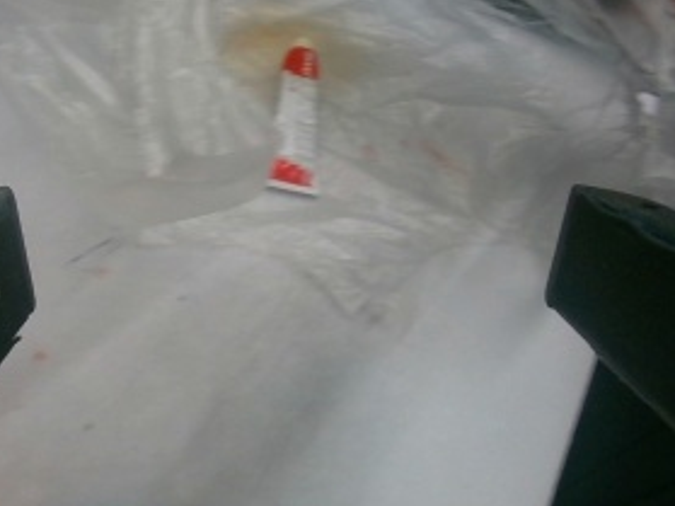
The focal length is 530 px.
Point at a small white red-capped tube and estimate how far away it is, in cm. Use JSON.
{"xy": [293, 170], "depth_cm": 28.3}
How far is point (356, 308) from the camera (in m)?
0.236
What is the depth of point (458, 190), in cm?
30.1
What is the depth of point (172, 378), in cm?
20.1
